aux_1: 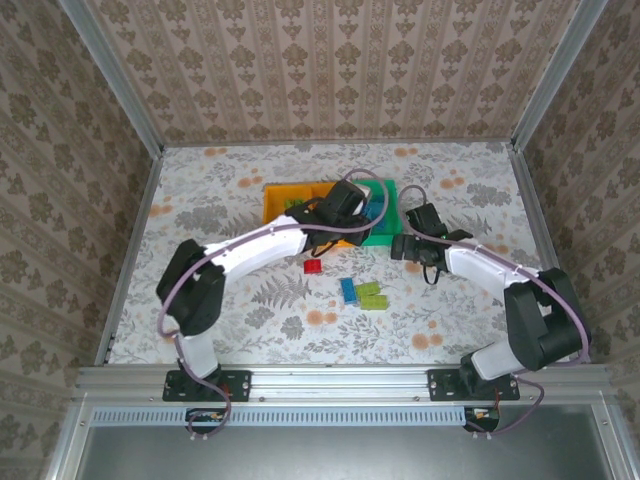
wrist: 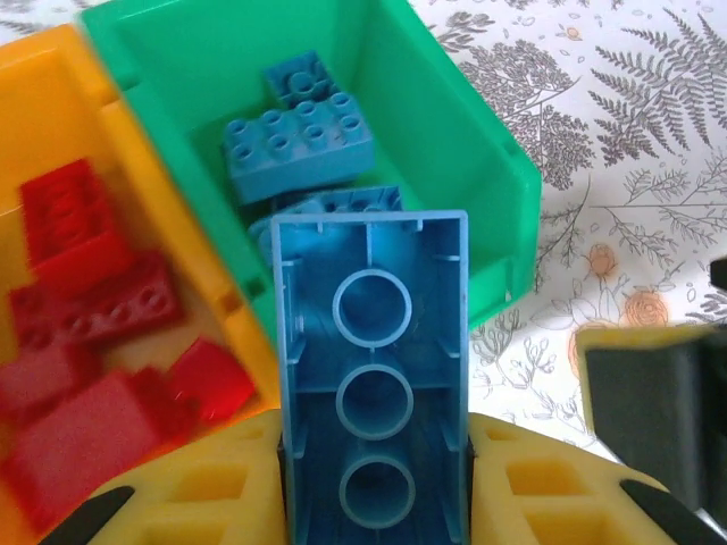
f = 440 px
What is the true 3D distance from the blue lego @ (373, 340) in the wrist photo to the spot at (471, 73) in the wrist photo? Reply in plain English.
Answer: 25.5cm
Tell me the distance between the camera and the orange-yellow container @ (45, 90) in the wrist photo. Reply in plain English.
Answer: Roughly 16.8cm.
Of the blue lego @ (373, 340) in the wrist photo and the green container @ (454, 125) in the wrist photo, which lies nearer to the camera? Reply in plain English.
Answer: That's the blue lego.
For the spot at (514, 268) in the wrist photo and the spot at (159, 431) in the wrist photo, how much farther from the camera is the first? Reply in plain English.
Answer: About 4.5cm.
